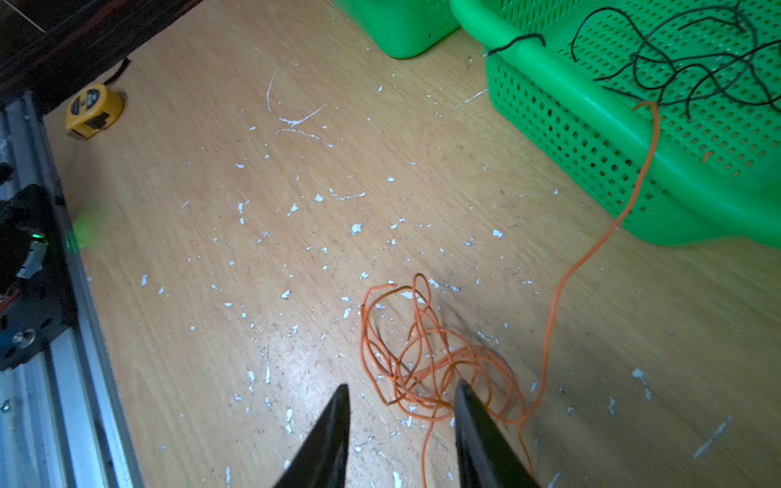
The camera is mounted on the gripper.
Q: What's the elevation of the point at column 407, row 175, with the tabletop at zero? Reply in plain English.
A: Relative to the tabletop, the height of the point at column 407, row 175 is 0 millimeters.
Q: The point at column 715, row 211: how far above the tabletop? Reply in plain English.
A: Measured up from the tabletop, the point at column 715, row 211 is at 95 millimeters.
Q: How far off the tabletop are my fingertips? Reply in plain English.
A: The tool tip's height over the tabletop is 106 millimeters.
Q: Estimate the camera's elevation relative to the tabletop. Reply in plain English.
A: The lens's height over the tabletop is 210 millimeters.
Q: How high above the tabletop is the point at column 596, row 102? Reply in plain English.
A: Measured up from the tabletop, the point at column 596, row 102 is at 99 millimeters.
